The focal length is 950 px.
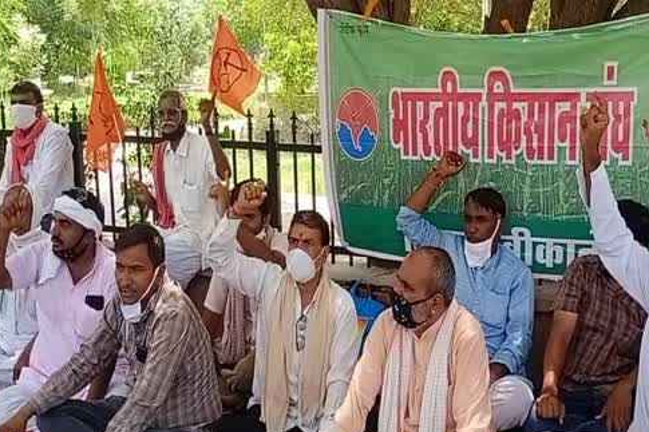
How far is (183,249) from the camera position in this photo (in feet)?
19.1

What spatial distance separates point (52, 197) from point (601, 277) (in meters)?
3.48

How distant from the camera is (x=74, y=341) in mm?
4689

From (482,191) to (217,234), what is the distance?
132cm

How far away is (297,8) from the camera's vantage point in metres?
16.7

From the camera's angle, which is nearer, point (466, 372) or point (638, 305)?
point (466, 372)

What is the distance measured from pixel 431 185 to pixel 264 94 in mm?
20590

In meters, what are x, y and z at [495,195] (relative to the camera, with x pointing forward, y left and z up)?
(4.64, -0.84, 0.10)

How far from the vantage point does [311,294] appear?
4.33 metres

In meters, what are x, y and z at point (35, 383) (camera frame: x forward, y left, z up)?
(4.66, 1.39, -0.81)

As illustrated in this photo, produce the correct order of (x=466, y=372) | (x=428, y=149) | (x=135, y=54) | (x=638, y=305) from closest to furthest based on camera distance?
1. (x=466, y=372)
2. (x=638, y=305)
3. (x=428, y=149)
4. (x=135, y=54)

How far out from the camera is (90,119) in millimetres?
6385

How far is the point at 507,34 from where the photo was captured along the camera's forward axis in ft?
16.7

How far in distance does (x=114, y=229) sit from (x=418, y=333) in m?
3.97

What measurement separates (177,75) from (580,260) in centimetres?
3097

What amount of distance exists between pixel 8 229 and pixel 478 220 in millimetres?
2376

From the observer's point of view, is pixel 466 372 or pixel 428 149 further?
pixel 428 149

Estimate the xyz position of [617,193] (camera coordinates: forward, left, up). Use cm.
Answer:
(481, -151, 12)

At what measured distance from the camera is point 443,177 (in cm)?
499

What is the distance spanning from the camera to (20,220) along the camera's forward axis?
5043 mm

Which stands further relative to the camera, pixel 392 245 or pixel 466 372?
pixel 392 245

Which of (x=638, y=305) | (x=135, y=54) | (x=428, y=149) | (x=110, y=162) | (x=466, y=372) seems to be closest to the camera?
(x=466, y=372)

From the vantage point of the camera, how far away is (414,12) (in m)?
14.1
